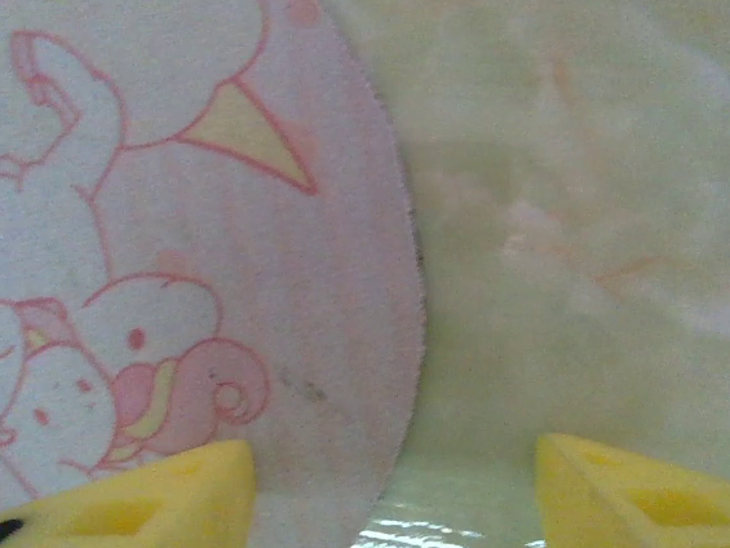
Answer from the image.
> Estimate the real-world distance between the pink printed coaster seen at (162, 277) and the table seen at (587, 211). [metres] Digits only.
0.077
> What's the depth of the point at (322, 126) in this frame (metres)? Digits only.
0.087
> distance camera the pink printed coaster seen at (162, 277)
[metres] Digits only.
0.094
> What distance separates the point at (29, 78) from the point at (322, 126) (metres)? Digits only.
0.054
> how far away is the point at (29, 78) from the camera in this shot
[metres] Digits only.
0.091
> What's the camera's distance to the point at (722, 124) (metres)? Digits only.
0.079
